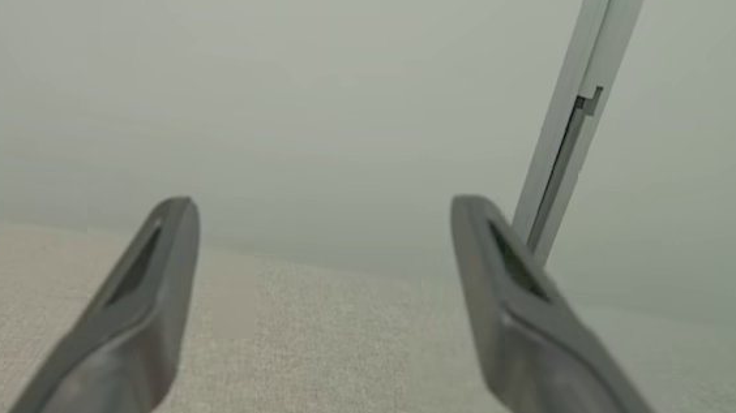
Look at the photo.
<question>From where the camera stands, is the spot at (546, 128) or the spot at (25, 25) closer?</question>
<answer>spot at (25, 25)</answer>
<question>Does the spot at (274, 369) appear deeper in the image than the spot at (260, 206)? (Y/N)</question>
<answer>N</answer>
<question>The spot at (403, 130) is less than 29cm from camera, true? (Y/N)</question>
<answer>N</answer>
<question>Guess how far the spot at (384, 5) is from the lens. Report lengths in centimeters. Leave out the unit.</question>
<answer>66.3</answer>
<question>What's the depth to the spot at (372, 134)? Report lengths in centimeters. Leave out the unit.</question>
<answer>72.4</answer>
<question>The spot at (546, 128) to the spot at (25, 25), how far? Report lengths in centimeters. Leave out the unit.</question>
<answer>58.0</answer>
